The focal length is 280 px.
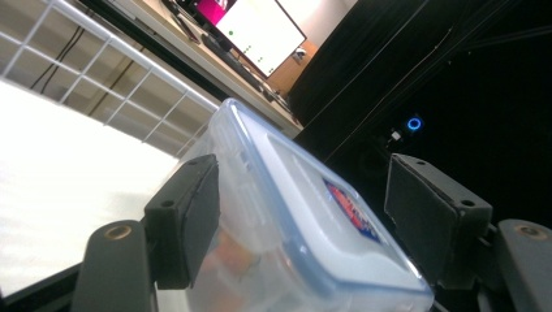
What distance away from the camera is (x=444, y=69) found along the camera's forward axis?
135.9 cm

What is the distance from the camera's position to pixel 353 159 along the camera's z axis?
149.4 centimetres

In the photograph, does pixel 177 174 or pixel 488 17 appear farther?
pixel 488 17

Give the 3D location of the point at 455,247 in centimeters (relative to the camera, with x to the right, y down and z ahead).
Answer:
(4.5, 2.3, 7.0)

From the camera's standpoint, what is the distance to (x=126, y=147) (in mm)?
186

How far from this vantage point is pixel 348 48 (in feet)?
6.250

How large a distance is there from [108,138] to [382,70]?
52.80 inches

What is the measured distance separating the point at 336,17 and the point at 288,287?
367.3 centimetres

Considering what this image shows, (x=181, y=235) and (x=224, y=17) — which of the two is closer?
(x=181, y=235)

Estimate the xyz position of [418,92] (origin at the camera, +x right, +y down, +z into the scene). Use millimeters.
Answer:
(705, -314, 1395)

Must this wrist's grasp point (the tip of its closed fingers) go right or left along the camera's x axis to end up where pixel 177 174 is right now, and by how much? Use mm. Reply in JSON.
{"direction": "left", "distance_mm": 40}

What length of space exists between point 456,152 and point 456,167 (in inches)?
2.65

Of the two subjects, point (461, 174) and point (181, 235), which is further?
point (461, 174)

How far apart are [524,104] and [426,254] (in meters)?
1.457

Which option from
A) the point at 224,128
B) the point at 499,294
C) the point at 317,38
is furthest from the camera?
the point at 317,38

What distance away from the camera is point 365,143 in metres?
1.456

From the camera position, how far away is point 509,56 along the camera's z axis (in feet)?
4.003

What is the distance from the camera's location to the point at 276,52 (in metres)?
1.748

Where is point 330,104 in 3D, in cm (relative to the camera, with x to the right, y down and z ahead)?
(25.5, -24.5, 134.4)

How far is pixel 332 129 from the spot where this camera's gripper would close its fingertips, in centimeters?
133.1

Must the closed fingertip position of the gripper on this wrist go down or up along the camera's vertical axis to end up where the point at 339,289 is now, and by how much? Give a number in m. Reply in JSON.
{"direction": "down", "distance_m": 0.030}

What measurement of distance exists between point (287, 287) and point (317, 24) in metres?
3.594

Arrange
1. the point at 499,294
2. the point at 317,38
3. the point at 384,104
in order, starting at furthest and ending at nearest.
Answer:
the point at 317,38
the point at 384,104
the point at 499,294

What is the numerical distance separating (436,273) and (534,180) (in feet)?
4.369

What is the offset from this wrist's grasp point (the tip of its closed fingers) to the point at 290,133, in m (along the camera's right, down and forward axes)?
(0.082, -0.151, 1.659)

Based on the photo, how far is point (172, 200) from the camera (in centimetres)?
7.1

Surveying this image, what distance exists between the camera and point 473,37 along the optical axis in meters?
1.265
